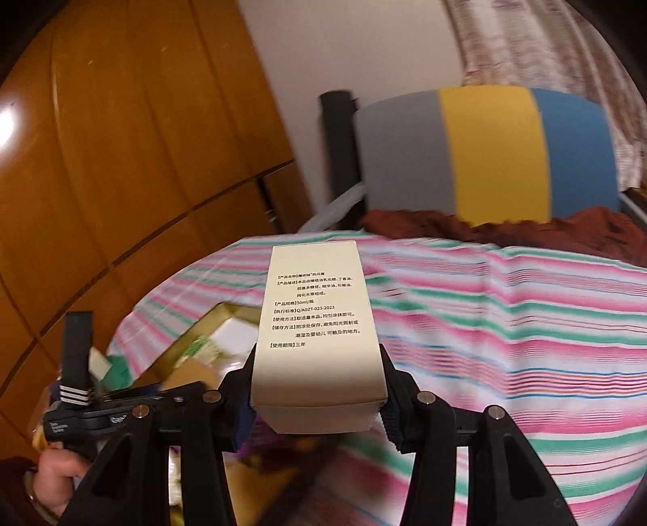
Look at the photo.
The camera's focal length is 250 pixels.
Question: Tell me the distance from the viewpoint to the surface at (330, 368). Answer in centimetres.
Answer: About 9.2 centimetres from the camera.

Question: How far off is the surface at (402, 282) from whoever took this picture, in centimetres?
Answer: It's 33.6 centimetres away.

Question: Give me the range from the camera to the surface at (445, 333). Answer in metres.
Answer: It's 0.242 metres away.

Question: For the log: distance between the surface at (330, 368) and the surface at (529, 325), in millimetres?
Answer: Roughly 267 millimetres in a straight line.

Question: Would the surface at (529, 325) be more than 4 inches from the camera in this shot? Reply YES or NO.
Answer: YES.

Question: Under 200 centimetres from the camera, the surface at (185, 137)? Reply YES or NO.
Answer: YES.

